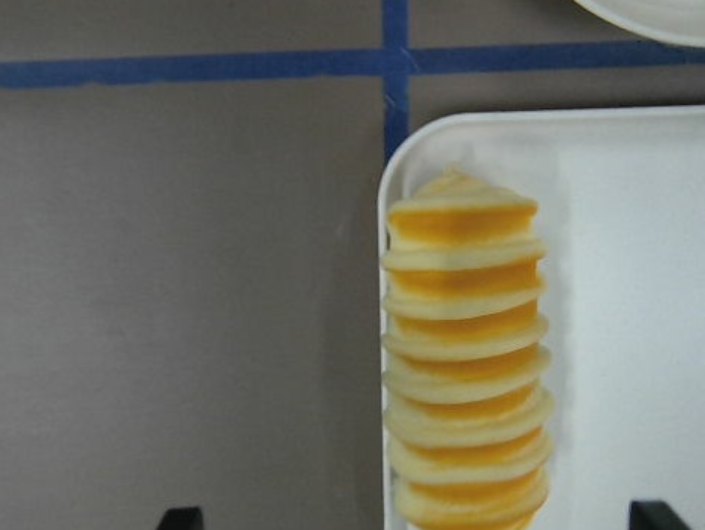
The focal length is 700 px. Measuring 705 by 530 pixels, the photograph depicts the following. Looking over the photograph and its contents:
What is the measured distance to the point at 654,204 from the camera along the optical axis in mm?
288

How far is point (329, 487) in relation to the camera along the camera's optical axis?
31.6 cm

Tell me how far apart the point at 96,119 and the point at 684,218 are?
0.24 m

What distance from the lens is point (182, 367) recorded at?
298mm

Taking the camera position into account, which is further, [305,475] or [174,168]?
[305,475]

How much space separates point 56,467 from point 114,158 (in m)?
0.14

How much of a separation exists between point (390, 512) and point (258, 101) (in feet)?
0.61

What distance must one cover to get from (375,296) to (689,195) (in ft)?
0.45

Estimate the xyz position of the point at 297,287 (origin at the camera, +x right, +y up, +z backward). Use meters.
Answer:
(-0.023, -0.009, -0.291)

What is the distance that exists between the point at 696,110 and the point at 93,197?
0.781 feet

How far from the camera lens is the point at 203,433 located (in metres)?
0.31

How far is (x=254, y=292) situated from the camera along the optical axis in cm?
29.1

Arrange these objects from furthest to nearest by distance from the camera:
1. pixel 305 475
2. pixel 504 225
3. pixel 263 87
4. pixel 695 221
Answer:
pixel 305 475 > pixel 695 221 > pixel 263 87 > pixel 504 225

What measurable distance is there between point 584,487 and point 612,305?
0.09m

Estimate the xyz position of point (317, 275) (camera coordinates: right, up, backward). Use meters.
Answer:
(-0.015, -0.004, -0.290)

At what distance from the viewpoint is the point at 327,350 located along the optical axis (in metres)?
0.30

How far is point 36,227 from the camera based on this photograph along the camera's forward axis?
279mm

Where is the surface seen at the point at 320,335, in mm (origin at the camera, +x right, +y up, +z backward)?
(-14, -30, -297)

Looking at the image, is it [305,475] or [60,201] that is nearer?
[60,201]

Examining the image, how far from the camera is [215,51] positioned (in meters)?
0.27

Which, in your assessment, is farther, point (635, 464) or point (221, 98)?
point (635, 464)

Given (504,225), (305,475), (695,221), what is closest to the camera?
(504,225)

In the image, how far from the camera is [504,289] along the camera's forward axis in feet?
0.81
